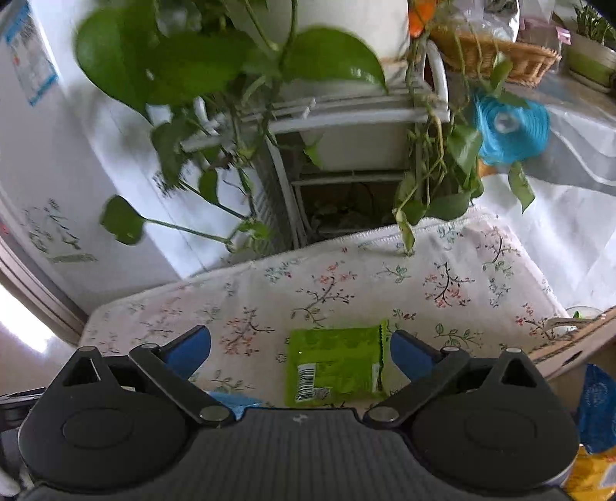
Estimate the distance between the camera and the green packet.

It's roughly 20.6 centimetres from the lens.

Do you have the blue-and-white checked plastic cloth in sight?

no

